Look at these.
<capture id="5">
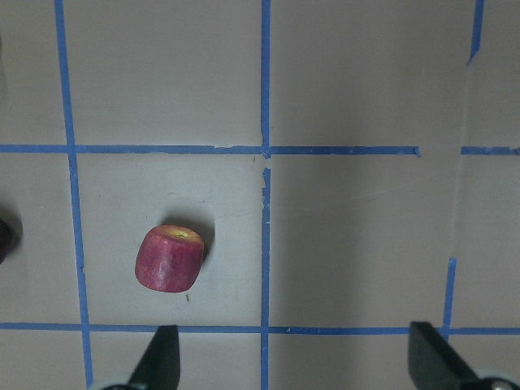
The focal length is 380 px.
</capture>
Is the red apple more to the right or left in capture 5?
left

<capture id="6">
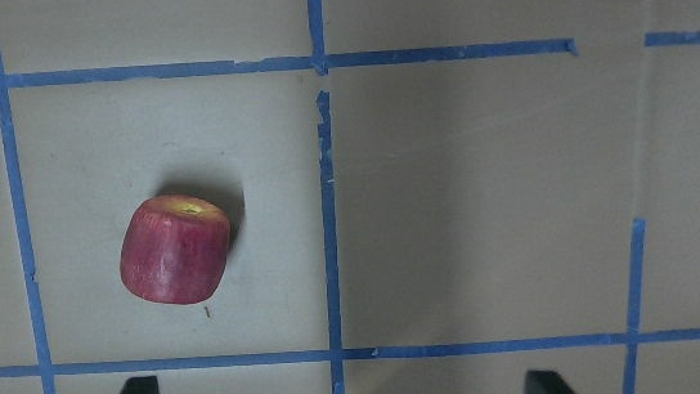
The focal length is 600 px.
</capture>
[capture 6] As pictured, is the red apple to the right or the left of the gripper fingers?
left

